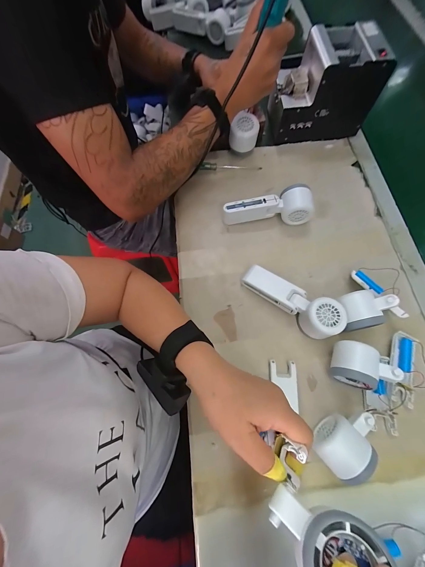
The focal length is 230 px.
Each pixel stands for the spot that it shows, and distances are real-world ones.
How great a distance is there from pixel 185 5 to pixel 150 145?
54.6cm

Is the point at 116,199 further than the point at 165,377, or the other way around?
the point at 116,199

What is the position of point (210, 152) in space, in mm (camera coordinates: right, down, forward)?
(-4, -288, 505)

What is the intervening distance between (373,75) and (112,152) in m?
0.452

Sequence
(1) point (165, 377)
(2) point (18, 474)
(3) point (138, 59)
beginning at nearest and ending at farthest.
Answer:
(2) point (18, 474), (1) point (165, 377), (3) point (138, 59)

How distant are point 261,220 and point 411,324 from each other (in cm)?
30.5

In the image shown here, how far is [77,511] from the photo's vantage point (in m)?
0.186

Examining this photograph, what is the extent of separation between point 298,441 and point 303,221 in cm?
36.0

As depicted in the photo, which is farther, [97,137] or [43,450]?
[97,137]

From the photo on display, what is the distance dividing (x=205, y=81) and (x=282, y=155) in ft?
0.721

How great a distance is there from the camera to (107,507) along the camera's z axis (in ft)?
0.676

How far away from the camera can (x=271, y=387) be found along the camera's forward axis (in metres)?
0.228

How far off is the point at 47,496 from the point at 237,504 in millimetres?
245

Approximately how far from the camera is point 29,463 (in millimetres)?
163

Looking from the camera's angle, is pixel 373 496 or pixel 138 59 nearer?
pixel 373 496

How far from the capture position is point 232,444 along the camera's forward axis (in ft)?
0.648

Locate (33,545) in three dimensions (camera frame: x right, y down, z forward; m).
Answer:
(-0.123, 0.179, 0.158)

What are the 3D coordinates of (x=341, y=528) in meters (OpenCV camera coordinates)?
(0.093, 0.176, 0.165)

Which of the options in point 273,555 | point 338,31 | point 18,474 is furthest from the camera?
point 338,31

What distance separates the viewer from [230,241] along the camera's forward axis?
440 millimetres

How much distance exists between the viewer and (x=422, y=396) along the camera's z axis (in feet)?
1.122

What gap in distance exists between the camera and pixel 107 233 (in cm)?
63.6

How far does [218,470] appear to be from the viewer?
0.320 metres
